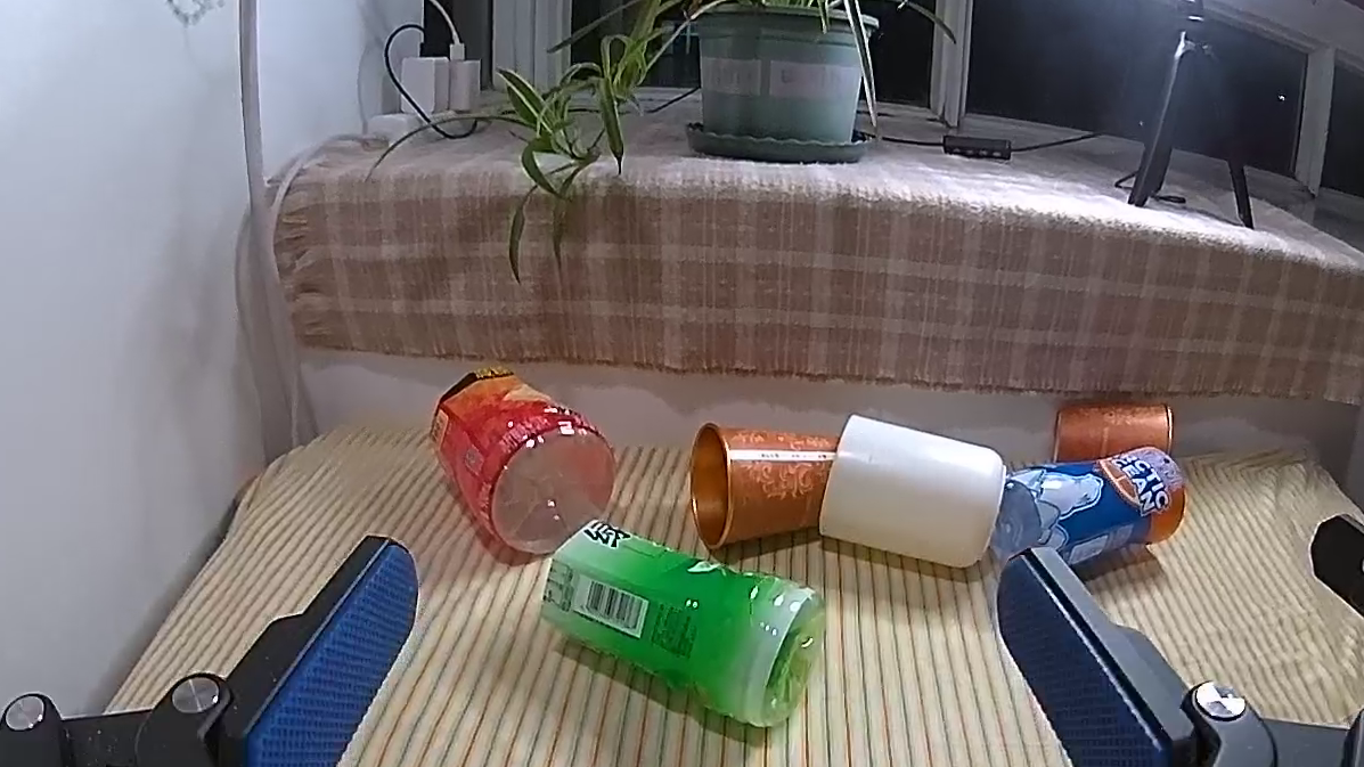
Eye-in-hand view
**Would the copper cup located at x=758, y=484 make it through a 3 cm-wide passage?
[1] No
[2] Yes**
1

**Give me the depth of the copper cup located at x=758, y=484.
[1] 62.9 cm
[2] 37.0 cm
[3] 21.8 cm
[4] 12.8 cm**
2

